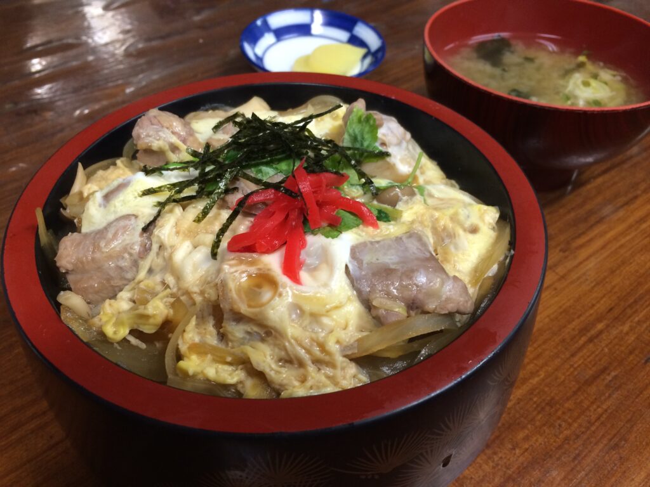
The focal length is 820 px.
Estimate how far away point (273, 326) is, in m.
0.263
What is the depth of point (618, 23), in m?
0.444
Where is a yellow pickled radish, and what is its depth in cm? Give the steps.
Position in the image: (331, 59)
Edge pixels: (293, 64), (364, 53)
Span in the image = √((364 − 293)² + (64 − 53)²) = 72 px
Actual span ≈ 4.4 cm
Depth = focal length × actual span ÷ span in the image = 820 × 4.4 ÷ 72 = 50.1 cm
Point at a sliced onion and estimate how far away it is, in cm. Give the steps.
Position in the image: (400, 332)
Edge pixels: (347, 354), (451, 317)
Span in the image = √((451 − 347)² + (354 − 317)²) = 110 px
Actual span ≈ 3.6 cm
Depth = focal length × actual span ÷ span in the image = 820 × 3.6 ÷ 110 = 26.8 cm
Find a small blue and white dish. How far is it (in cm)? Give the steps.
Position in the image: (305, 37)
Edge pixels: (240, 38), (382, 37)
Span in the image = √((382 − 240)² + (38 − 37)²) = 142 px
Actual span ≈ 9.1 cm
Depth = focal length × actual span ÷ span in the image = 820 × 9.1 ÷ 142 = 52.5 cm
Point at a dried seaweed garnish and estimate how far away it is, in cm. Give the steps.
Position in the image: (253, 155)
Edge pixels: (140, 192), (388, 153)
Span in the image = √((388 − 140)² + (192 − 153)²) = 251 px
Actual span ≈ 9.4 cm
Depth = focal length × actual span ÷ span in the image = 820 × 9.4 ÷ 251 = 30.7 cm
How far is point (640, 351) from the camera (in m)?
0.329
